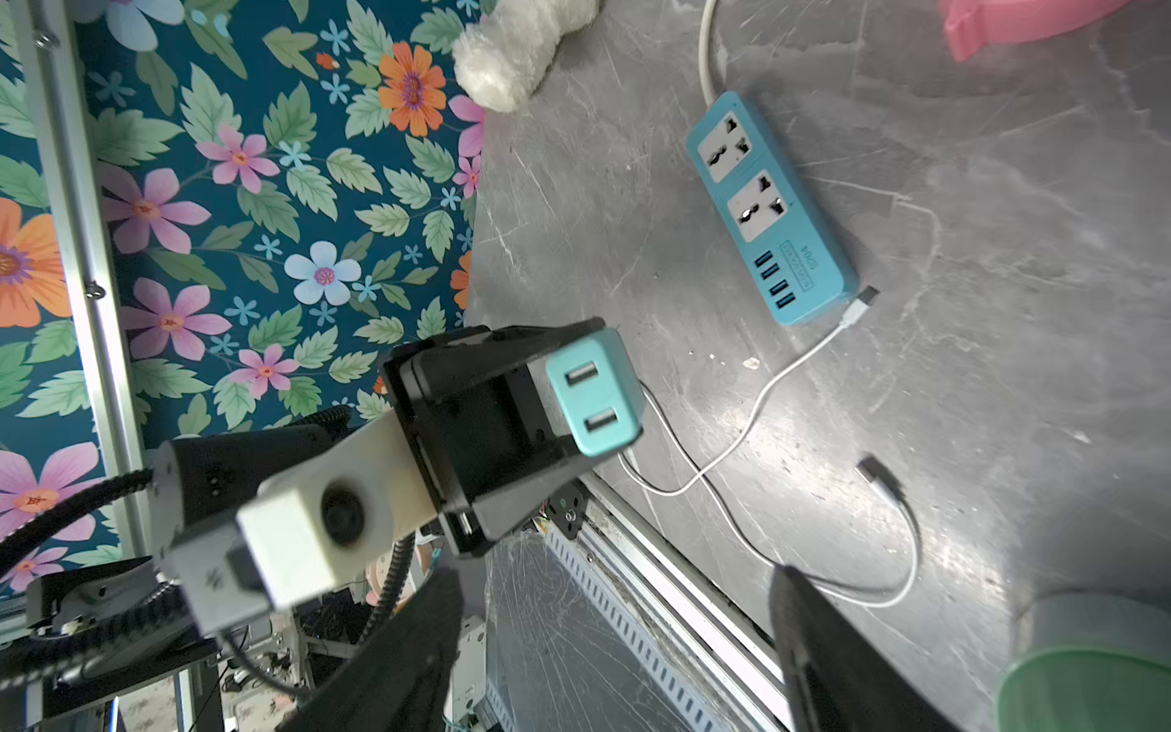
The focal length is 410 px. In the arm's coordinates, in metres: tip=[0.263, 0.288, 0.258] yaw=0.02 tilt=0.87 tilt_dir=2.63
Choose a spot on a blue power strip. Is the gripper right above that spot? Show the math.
Blue power strip: at (771, 210)
Going straight down, the gripper lands at: (880, 423)
Offset right in the picture ≈ -0.060 m
Offset up in the picture ≈ 0.132 m
Picture right, in the arm's axes = (cos(yaw), sin(yaw)) = (cos(0.02), sin(0.02)) = (1.000, 0.020)
Picture up, in the arm's axes = (-sin(yaw), cos(yaw)) = (-0.020, 1.000)
Move = offset right * picture right + offset up * picture up = -0.060 * (1.000, 0.020) + 0.132 * (-0.020, 1.000) = (-0.063, 0.131) m
Target = tip + move = (0.263, 0.288) + (-0.063, 0.131) = (0.200, 0.419) m
Length of the move = sqrt((-0.063)^2 + 0.131^2) = 0.145 m
Lined up (within 0.02 m)? 0.145 >= 0.02, so no
